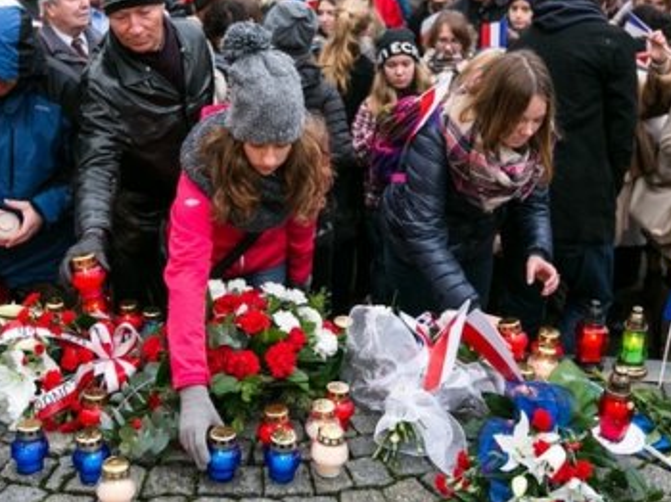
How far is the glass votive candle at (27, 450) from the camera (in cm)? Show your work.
Opposite edges: (29, 417), (29, 476)
Actual span ≈ 16.7 cm
Span in the image = 476 − 417 = 59 px
Focal length ≈ 920 px
Depth = focal length × actual span ÷ span in the image = 920 × 16.7 ÷ 59 = 260.4 cm
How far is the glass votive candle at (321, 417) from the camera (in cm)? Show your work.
Opposite edges: (315, 400), (315, 438)
Actual span ≈ 11.3 cm
Span in the image = 438 − 400 = 38 px
Depth = focal length × actual span ÷ span in the image = 920 × 11.3 ÷ 38 = 273.6 cm
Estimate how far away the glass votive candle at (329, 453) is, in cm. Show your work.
Opposite edges: (329, 421), (329, 478)
Actual span ≈ 16.3 cm
Span in the image = 478 − 421 = 57 px
Depth = focal length × actual span ÷ span in the image = 920 × 16.3 ÷ 57 = 263.1 cm
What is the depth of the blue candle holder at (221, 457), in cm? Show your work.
Opposite edges: (226, 425), (222, 483)
Actual span ≈ 16.1 cm
Span in the image = √((226 − 222)² + (483 − 425)²) = 58 px
Depth = focal length × actual span ÷ span in the image = 920 × 16.1 ÷ 58 = 255.4 cm
